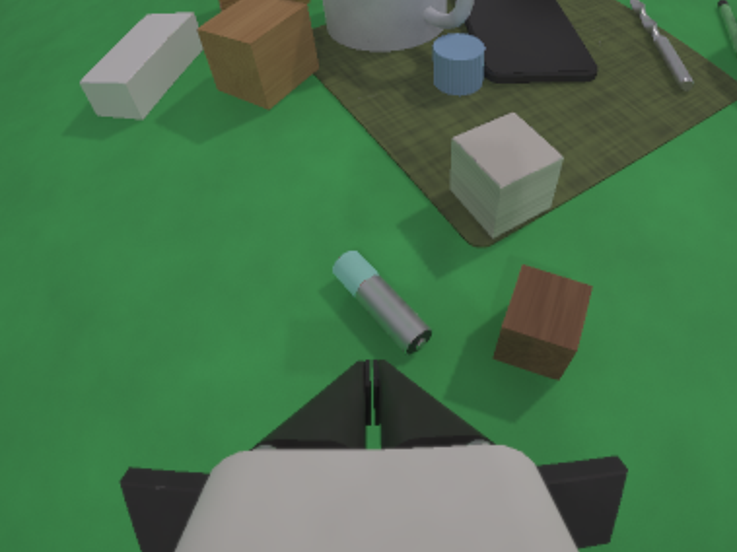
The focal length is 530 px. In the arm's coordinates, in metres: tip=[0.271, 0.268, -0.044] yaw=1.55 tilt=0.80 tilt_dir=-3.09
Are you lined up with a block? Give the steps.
Block: at (259, 49)
Spot straight below the gripper: (384, 429)
Error right in the picture ≈ -0.059 m
Error up in the picture ≈ 0.195 m
Picture right, in the arm's axes = (cos(yaw), sin(yaw)) = (cos(1.55), sin(1.55)) = (0.021, 1.000)
Picture up, in the arm's axes = (-sin(yaw), cos(yaw)) = (-1.000, 0.021)
Move = error right · picture right + error up · picture up = -0.059 · (0.021, 1.000) + 0.195 · (-1.000, 0.021) = (-0.196, -0.055) m
New position = tip + move = (0.271, 0.268) + (-0.196, -0.055) = (0.075, 0.213) m
Length of the move = √((-0.196)² + (-0.055)²) = 0.204 m
Lined up (within 0.02 m)? 0.204 ≥ 0.02, so no
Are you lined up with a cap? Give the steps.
Cap: at (457, 65)
Spot straight below the gripper: (384, 429)
Error right in the picture ≈ 0.050 m
Error up in the picture ≈ 0.190 m
Picture right, in the arm's axes = (cos(yaw), sin(yaw)) = (cos(1.55), sin(1.55)) = (0.021, 1.000)
Picture up, in the arm's axes = (-sin(yaw), cos(yaw)) = (-1.000, 0.021)
Move = error right · picture right + error up · picture up = 0.050 · (0.021, 1.000) + 0.190 · (-1.000, 0.021) = (-0.189, 0.054) m
New position = tip + move = (0.271, 0.268) + (-0.189, 0.054) = (0.082, 0.322) m
Length of the move = √((-0.189)² + 0.054²) = 0.197 m
Lined up (within 0.02 m)? 0.197 ≥ 0.02, so no
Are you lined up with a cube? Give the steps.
Cube: at (543, 323)
Spot straight below the gripper: (384, 429)
Error right in the picture ≈ 0.059 m
Error up in the picture ≈ 0.026 m
Picture right, in the arm's axes = (cos(yaw), sin(yaw)) = (cos(1.55), sin(1.55)) = (0.021, 1.000)
Picture up, in the arm's axes = (-sin(yaw), cos(yaw)) = (-1.000, 0.021)
Move = error right · picture right + error up · picture up = 0.059 · (0.021, 1.000) + 0.026 · (-1.000, 0.021) = (-0.025, 0.060) m
New position = tip + move = (0.271, 0.268) + (-0.025, 0.060) = (0.246, 0.328) m
Length of the move = √((-0.025)² + 0.060²) = 0.065 m
Lined up (within 0.02 m)? 0.065 ≥ 0.02, so no
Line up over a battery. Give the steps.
Battery: at (382, 302)
Spot straight below the gripper: (384, 429)
Error right in the picture ≈ 0.002 m
Error up in the picture ≈ 0.048 m
Picture right, in the arm's axes = (cos(yaw), sin(yaw)) = (cos(1.55), sin(1.55)) = (0.021, 1.000)
Picture up, in the arm's axes = (-sin(yaw), cos(yaw)) = (-1.000, 0.021)
Move = error right · picture right + error up · picture up = 0.002 · (0.021, 1.000) + 0.048 · (-1.000, 0.021) = (-0.048, 0.003) m
New position = tip + move = (0.271, 0.268) + (-0.048, 0.003) = (0.223, 0.271) m
Length of the move = √((-0.048)² + 0.003²) = 0.048 m
Lined up before the move (within 0.02 m)? 0.048 ≥ 0.02, so no
